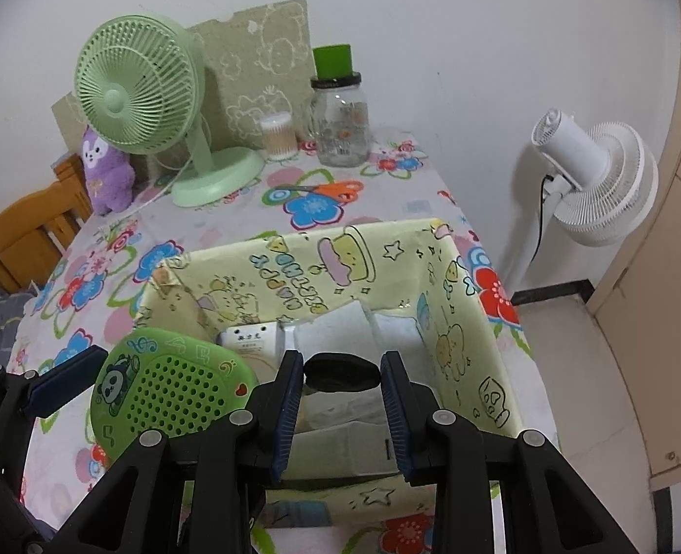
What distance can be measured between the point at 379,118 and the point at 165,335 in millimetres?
538

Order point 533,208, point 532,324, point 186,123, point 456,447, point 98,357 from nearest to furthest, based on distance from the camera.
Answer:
point 456,447 < point 98,357 < point 186,123 < point 533,208 < point 532,324

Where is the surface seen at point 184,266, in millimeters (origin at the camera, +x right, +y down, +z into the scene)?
(-105, -7, 184)

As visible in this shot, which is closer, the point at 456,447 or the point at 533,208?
the point at 456,447

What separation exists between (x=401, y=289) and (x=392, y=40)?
1.528 feet

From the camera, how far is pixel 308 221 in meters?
0.354

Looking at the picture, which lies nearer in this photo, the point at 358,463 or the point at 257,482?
the point at 257,482

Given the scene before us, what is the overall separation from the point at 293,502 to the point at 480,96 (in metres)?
0.662

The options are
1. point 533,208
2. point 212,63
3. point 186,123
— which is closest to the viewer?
point 186,123

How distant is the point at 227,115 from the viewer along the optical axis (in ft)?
1.596

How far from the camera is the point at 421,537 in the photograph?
0.134 m

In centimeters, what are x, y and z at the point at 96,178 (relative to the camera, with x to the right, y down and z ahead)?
(-46.9, -19.3, 41.7)

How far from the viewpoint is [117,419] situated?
3.90 inches

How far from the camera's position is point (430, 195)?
36.7 centimetres

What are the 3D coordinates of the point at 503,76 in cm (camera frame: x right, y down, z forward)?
(32.3, -40.3, 43.8)

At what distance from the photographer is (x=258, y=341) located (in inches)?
8.46

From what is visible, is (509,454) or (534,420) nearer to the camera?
(509,454)

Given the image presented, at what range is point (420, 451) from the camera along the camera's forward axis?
6.8 cm

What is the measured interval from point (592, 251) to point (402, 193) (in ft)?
3.375

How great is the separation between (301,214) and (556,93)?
62.7 cm

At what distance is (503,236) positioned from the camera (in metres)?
0.753

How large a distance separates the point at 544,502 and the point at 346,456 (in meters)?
0.097

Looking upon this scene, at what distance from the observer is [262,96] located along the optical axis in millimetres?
469
